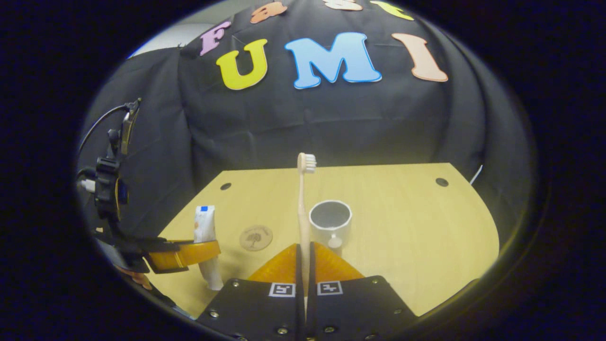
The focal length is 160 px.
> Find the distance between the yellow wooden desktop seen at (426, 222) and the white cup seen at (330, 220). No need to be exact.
About 26 centimetres apart.
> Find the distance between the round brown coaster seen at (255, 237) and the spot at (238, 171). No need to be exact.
About 50 centimetres apart.
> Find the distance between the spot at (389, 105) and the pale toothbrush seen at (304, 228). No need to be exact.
About 59 centimetres apart.
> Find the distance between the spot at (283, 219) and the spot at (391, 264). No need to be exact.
About 30 centimetres apart.
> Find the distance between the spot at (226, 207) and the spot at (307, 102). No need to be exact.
About 57 centimetres apart.
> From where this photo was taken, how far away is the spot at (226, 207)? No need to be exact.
Maybe 47 centimetres.
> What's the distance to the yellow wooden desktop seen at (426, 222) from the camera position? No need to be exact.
Its depth is about 27 centimetres.
